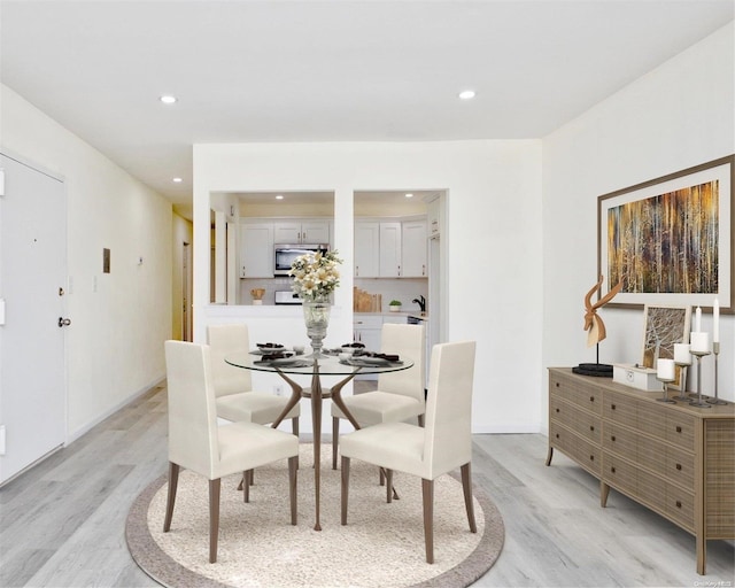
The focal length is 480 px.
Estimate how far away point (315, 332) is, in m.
2.92
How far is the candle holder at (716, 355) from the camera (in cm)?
224.5
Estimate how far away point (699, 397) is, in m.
2.19
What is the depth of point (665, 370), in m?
2.32
